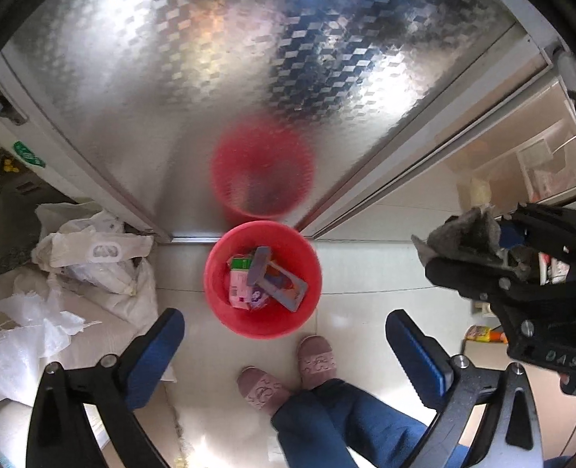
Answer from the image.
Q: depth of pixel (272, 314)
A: ~50 centimetres.
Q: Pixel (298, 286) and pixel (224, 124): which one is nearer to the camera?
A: Pixel (224, 124).
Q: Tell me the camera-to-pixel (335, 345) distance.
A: ~62 centimetres.
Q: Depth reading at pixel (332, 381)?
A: ~52 centimetres.
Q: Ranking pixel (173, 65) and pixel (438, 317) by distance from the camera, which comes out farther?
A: Pixel (438, 317).
